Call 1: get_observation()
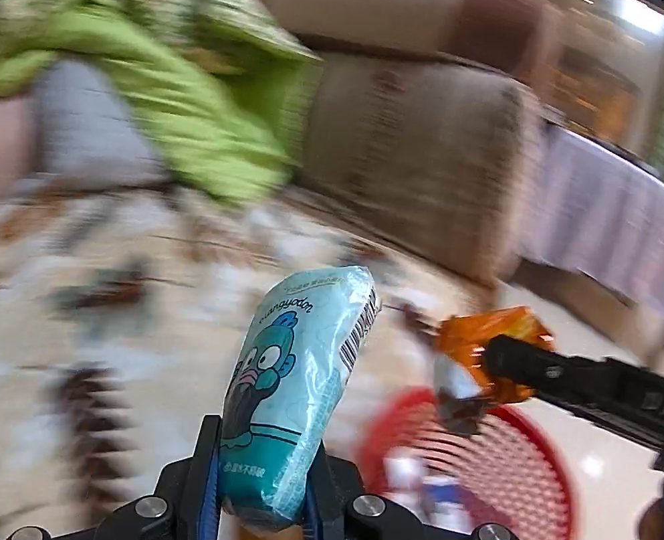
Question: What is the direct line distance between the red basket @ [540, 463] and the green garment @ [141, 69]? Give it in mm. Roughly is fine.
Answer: 819

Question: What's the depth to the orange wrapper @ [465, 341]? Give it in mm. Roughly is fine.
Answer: 199

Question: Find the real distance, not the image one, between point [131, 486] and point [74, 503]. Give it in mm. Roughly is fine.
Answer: 40

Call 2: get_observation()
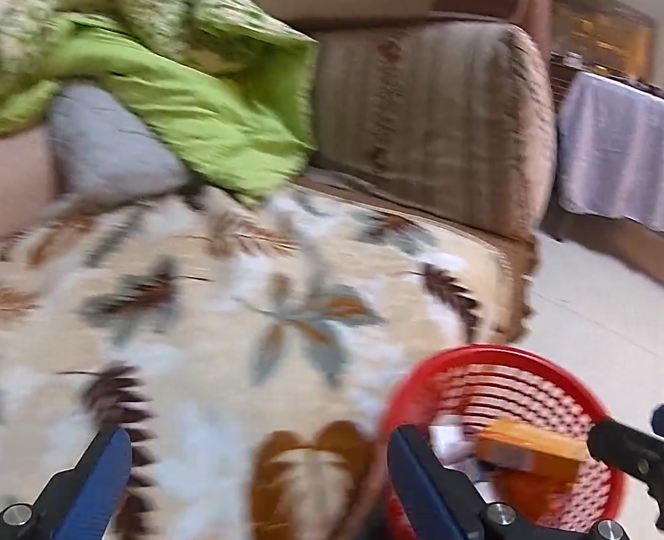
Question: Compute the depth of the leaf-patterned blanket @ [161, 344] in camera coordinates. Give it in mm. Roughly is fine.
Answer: 344

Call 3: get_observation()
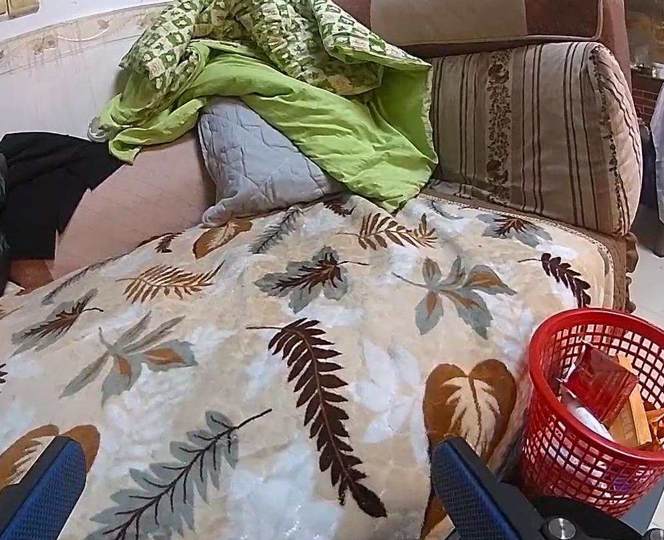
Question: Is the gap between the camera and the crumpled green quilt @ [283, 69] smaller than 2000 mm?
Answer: yes

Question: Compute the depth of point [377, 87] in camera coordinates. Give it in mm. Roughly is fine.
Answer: 935

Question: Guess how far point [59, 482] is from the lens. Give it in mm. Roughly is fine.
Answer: 77

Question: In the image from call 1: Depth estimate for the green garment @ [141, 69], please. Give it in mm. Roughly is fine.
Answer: 621

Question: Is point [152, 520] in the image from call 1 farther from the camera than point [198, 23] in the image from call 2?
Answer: no

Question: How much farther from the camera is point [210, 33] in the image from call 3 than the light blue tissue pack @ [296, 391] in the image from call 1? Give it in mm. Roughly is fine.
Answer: 785

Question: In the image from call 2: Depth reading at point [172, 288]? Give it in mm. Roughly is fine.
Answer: 429

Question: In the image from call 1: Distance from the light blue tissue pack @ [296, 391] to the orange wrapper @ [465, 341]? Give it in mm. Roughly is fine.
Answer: 131

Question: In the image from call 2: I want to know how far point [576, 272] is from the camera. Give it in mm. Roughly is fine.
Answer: 1449

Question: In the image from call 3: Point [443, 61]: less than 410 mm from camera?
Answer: no

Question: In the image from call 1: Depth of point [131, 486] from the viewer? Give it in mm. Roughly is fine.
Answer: 208

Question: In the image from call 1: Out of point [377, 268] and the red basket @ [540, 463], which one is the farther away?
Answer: point [377, 268]

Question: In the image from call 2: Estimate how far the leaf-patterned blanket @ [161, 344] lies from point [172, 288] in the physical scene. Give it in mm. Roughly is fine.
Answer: 100

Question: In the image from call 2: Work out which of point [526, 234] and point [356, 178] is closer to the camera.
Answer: point [526, 234]

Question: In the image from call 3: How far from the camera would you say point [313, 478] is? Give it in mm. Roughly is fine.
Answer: 255

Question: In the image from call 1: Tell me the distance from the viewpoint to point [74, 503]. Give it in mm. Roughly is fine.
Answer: 182

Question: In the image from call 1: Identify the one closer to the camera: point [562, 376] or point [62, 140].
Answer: point [562, 376]

